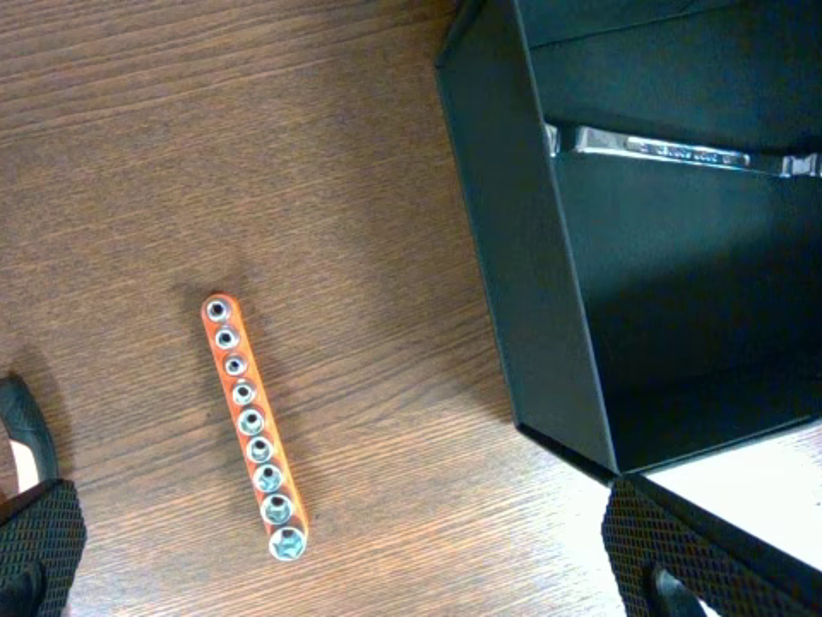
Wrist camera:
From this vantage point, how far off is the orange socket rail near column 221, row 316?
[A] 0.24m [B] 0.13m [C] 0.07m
A
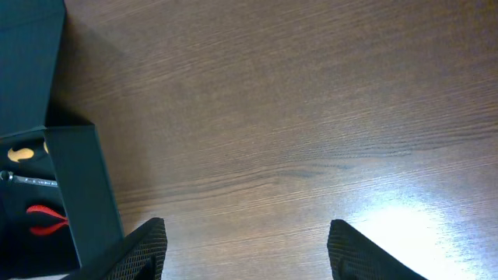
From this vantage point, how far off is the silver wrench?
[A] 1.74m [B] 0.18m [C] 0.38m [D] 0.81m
C
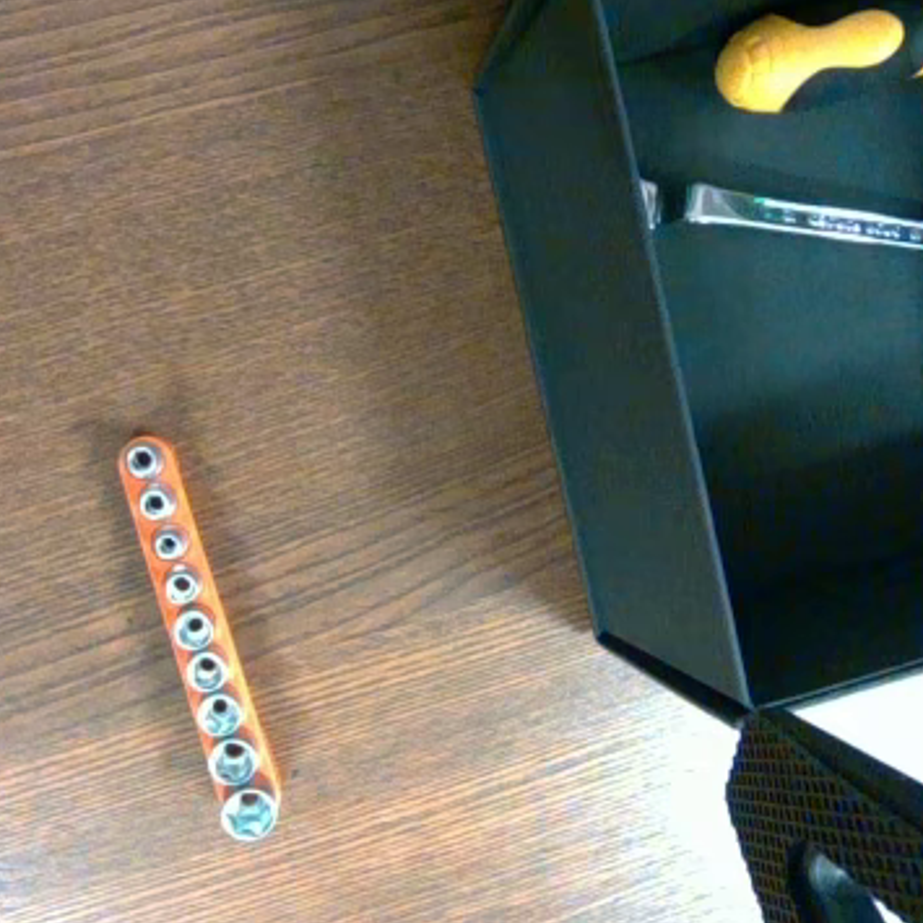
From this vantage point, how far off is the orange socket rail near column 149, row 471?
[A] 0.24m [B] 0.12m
A
